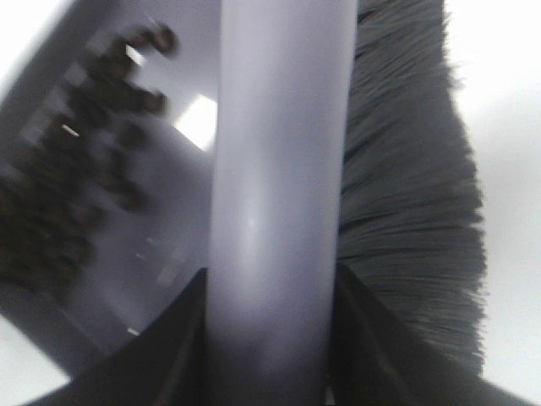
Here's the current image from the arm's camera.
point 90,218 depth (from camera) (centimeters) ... 16
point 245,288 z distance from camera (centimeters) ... 9
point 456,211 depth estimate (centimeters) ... 14
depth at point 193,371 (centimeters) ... 8
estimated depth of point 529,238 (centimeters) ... 13
